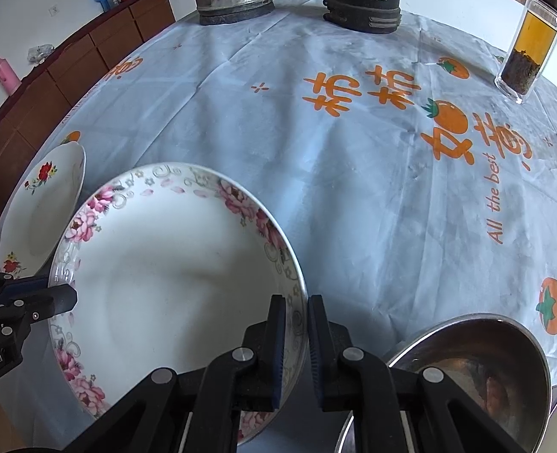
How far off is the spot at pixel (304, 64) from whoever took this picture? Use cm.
Looks like 27.7 cm.
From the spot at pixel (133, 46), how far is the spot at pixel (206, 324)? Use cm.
Straight line: 231.9 cm.
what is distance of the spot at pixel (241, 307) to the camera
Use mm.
152 mm.
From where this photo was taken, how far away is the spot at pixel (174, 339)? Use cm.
Its depth is about 15.2 cm.
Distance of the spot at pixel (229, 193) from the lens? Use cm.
That's 15.8 cm.
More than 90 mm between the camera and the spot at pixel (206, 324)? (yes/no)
yes
